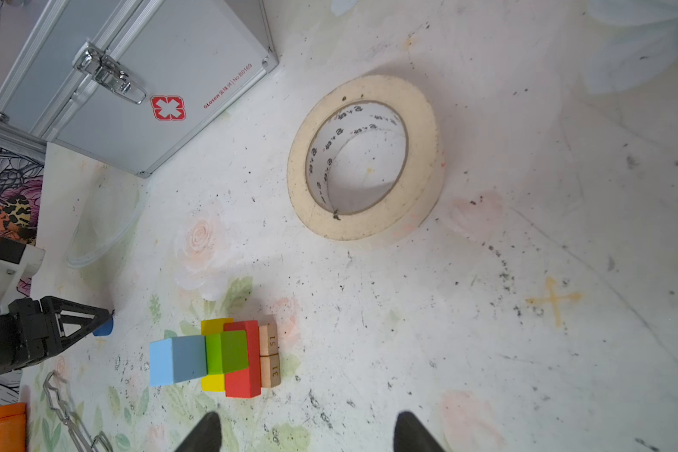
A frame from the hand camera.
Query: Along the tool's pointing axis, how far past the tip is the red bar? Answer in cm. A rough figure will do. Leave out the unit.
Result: 12
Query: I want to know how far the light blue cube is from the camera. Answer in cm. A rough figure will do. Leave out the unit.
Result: 21
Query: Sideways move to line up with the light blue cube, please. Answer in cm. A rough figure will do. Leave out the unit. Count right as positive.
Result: -9
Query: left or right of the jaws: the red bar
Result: left
